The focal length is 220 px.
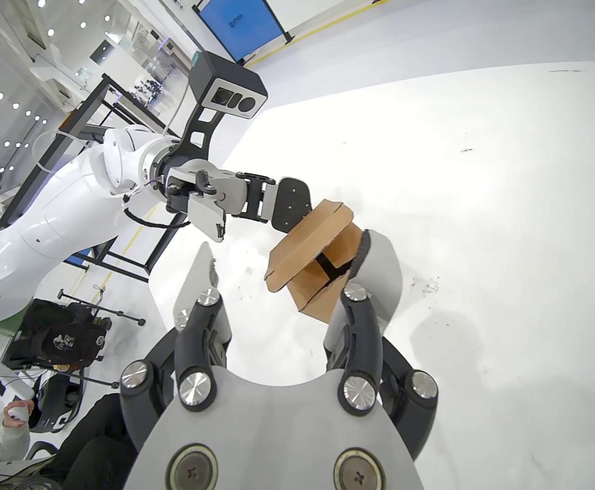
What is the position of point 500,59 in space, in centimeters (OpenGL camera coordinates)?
(109.7, 89.6, -99.8)

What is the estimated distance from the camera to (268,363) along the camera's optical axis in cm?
26.3

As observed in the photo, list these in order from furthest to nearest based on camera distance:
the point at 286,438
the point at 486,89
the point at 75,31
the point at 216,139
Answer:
the point at 75,31 → the point at 216,139 → the point at 486,89 → the point at 286,438

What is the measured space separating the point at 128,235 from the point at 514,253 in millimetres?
3494

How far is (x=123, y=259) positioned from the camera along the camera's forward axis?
53.55 inches

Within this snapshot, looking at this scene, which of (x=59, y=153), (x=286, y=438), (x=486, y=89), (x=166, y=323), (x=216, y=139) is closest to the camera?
(x=286, y=438)

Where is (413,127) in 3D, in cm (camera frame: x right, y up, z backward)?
(17.3, 14.7, -29.7)

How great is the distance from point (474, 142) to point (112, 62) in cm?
532.8

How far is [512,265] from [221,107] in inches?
11.34

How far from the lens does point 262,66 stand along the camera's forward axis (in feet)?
10.176

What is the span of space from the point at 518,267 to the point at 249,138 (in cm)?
61.3

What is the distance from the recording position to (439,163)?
0.824 feet

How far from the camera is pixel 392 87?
14.37 inches

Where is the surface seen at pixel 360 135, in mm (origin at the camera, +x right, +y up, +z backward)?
(116, 160, -356)

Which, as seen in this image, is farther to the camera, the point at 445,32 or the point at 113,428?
the point at 445,32

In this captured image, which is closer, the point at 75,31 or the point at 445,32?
the point at 445,32

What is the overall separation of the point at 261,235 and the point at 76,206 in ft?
0.817

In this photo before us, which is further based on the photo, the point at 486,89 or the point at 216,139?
the point at 216,139

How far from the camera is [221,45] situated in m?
3.345

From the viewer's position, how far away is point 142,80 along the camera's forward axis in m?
3.596

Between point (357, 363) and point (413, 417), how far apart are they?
0.024 meters

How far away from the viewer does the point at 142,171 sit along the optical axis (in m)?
0.247

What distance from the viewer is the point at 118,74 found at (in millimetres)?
3585
